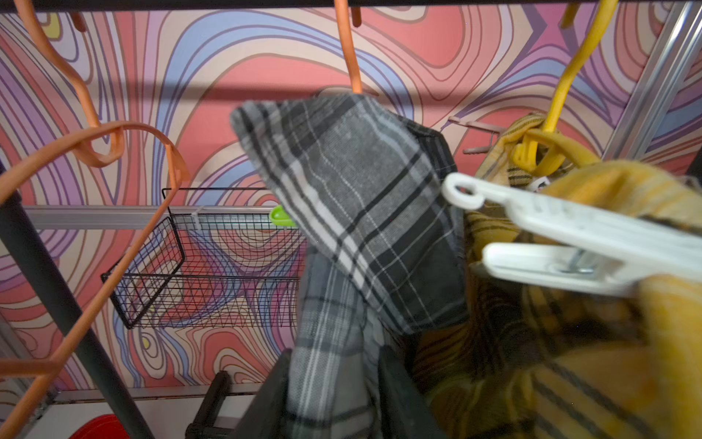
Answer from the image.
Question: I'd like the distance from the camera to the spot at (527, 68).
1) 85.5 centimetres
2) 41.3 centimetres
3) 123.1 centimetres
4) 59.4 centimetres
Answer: 2

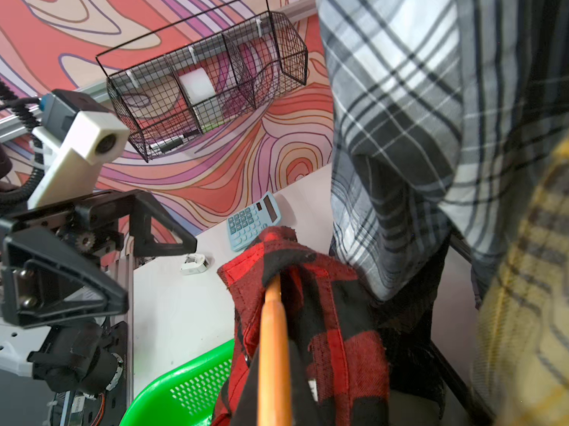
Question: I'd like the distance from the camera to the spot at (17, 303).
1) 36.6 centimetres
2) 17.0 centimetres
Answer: 2

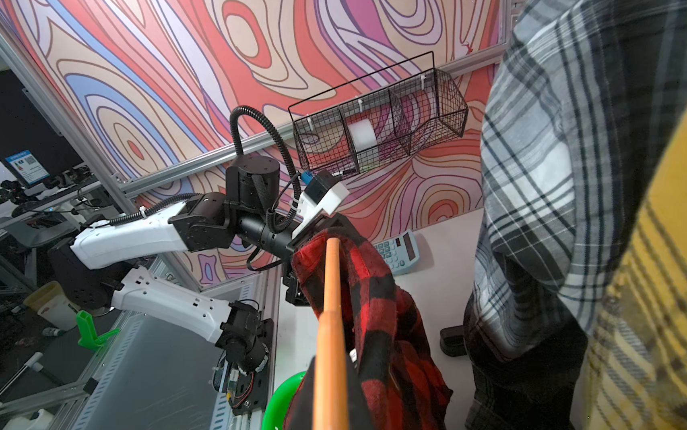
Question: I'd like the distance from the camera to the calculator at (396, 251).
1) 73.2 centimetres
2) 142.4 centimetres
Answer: 1

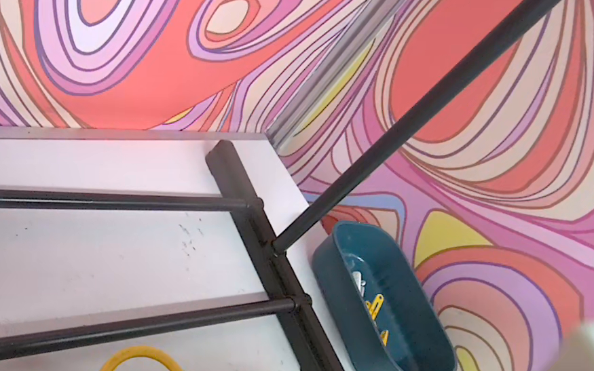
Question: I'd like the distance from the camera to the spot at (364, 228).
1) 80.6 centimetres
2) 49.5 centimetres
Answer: 1

